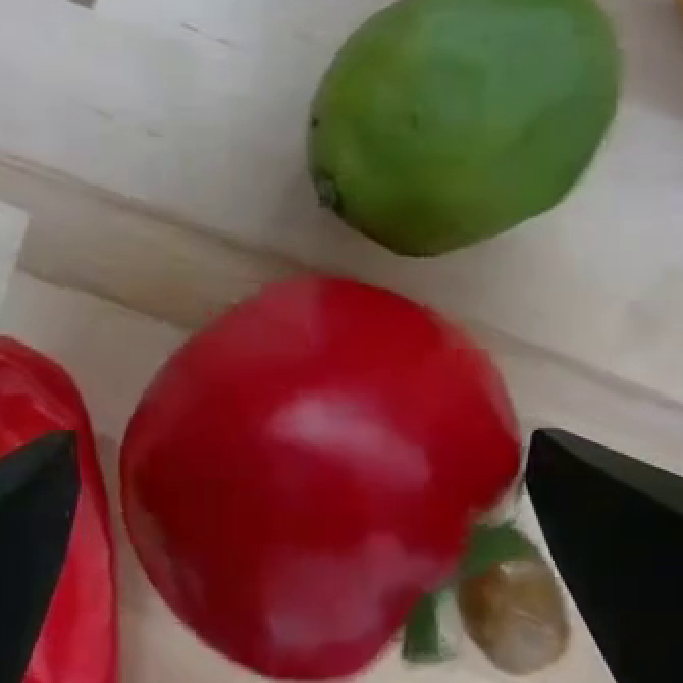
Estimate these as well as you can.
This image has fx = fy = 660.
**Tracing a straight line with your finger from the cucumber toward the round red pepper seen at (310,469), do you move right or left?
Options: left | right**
left

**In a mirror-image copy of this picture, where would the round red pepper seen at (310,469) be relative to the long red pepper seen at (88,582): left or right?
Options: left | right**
left

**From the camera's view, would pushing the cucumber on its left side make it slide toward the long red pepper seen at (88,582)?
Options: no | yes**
no

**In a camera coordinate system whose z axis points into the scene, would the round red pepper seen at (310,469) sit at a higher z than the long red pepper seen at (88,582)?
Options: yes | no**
no

